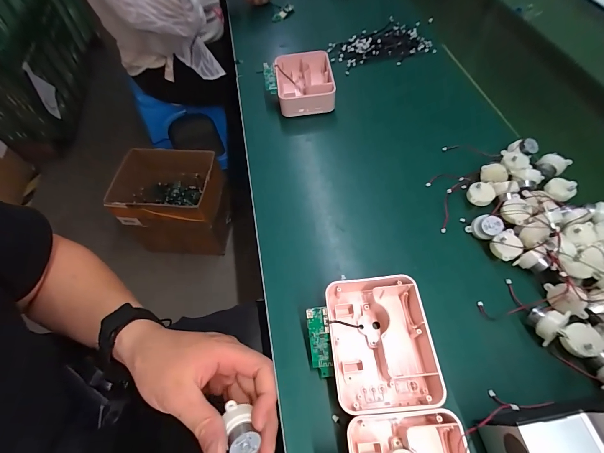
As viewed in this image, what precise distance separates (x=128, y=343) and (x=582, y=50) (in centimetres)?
103.1

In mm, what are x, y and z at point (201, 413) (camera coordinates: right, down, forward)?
(-77, 143, 233)

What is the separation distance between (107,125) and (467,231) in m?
1.553

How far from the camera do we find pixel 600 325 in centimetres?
31.6

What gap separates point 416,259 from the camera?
388mm

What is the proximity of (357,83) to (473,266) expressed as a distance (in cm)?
40.0

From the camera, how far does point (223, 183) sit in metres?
1.111

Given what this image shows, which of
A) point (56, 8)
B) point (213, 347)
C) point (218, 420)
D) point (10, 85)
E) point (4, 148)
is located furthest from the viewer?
point (56, 8)

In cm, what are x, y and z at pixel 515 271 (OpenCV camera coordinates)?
(26.0, 5.4, 36.7)

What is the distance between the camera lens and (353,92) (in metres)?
0.565

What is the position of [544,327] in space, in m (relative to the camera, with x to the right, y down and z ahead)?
(0.250, 0.104, 0.312)

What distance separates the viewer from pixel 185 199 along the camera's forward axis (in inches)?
44.61

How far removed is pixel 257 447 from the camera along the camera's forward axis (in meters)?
0.231

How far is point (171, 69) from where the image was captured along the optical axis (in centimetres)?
88.9

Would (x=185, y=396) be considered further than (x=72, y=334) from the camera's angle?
No

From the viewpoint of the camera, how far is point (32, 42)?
4.098 ft

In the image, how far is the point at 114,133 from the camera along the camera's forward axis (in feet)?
4.452

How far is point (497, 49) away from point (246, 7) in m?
0.859

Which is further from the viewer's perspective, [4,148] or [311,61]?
[4,148]

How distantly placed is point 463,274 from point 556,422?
0.169 m

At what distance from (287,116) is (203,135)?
86.4 cm

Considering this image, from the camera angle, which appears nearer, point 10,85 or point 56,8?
point 10,85

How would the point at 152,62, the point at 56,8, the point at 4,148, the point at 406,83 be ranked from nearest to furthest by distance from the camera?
the point at 406,83
the point at 152,62
the point at 4,148
the point at 56,8
